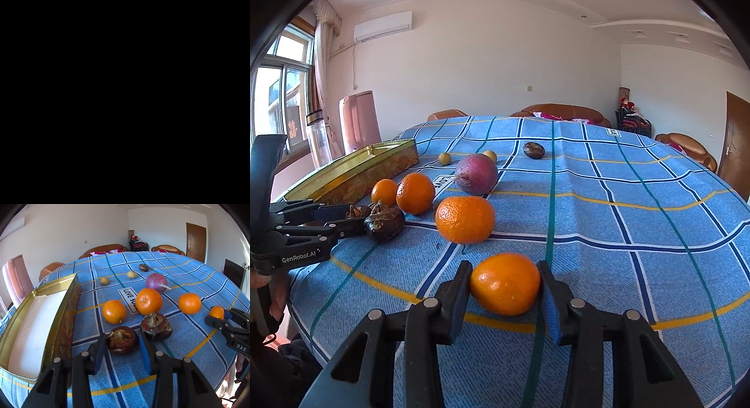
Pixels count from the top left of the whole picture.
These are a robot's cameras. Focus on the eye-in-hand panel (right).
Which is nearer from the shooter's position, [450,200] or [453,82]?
[450,200]

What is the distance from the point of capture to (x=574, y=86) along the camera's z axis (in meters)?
2.694

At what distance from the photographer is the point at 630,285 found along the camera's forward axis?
11.0 cm

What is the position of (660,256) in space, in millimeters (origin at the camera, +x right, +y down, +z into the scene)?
(144, 37, 128)

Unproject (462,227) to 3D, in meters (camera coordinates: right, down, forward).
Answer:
(-0.029, 0.008, 0.135)

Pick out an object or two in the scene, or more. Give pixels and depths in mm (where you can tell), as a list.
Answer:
- small orange [505, 289]: 88 mm
- bottle [319, 138]
- pink kettle [359, 119]: 398 mm
- tin [359, 176]: 237 mm

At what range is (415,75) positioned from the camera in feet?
5.918

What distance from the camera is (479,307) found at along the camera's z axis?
0.354 ft

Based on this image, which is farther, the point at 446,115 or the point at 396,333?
the point at 446,115

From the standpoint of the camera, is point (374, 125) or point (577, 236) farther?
point (374, 125)

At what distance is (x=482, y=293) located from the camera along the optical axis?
9.1cm

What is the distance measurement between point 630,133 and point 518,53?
2828 mm

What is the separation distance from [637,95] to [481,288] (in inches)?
187.37

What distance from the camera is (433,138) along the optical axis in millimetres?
458

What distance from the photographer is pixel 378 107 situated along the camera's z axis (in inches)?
71.64

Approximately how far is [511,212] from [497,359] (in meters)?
0.138

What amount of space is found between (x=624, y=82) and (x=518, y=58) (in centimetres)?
270.6

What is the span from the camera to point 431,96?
206.5cm
